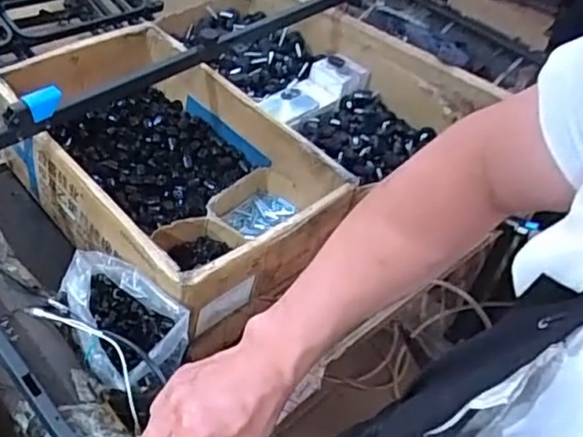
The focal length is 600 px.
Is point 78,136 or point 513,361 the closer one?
point 513,361

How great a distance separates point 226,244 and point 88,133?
1.156 ft

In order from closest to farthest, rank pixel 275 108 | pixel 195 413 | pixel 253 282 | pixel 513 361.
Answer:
pixel 513 361, pixel 195 413, pixel 253 282, pixel 275 108

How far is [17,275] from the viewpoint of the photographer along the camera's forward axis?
677 mm

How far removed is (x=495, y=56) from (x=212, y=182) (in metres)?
0.557

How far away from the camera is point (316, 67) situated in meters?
1.230

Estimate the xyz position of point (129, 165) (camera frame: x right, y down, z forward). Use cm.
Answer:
(-28.7, -9.4, 103.6)

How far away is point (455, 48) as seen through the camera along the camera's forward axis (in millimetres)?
1203

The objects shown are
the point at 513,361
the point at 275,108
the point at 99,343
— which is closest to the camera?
the point at 513,361

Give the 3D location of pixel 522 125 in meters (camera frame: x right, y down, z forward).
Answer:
(0.162, -0.069, 0.502)

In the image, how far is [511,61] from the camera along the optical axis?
3.916 feet

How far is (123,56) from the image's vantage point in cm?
109.4

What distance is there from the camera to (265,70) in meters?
1.257

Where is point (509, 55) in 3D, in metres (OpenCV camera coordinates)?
(0.367, -0.290, 1.198)

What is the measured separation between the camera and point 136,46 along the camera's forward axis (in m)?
1.104

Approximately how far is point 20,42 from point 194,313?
5.056 feet

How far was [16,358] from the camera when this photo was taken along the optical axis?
22.44 inches

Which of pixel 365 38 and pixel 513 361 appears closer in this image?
pixel 513 361

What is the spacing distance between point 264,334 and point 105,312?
0.318 m

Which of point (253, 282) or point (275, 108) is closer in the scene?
point (253, 282)

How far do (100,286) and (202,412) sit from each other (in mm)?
331

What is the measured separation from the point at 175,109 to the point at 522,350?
0.902 meters

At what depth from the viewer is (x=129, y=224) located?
0.767 meters
